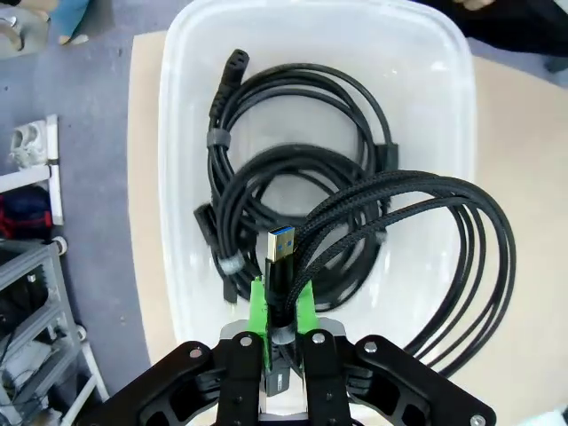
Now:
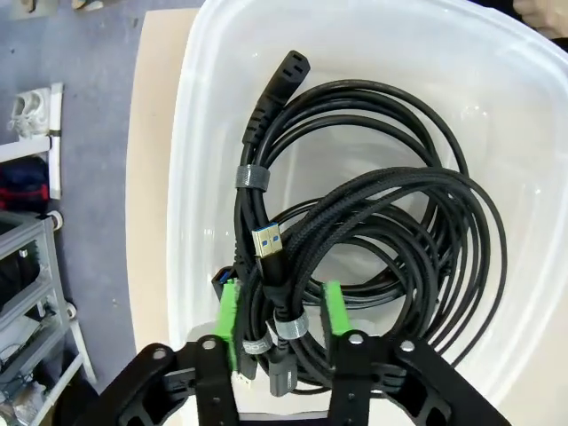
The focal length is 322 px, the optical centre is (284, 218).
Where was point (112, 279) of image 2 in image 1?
[118, 297]
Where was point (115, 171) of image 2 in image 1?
[114, 193]
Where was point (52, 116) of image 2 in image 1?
[50, 146]
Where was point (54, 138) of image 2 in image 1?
[53, 167]
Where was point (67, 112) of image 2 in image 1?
[64, 141]
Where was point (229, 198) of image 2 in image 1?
[203, 157]
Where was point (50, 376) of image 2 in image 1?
[64, 402]
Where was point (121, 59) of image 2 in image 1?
[110, 87]
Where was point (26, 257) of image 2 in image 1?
[34, 282]
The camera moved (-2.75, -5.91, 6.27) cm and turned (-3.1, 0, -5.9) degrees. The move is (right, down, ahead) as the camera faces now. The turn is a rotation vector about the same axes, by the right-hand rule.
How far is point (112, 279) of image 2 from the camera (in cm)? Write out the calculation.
In image 1: (118, 297)
Lens distortion: too large to triangulate
Estimated depth ≈ 129.6 cm
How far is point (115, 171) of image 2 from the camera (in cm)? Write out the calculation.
In image 1: (114, 193)
Lens distortion: too large to triangulate
Estimated depth ≈ 114.4 cm
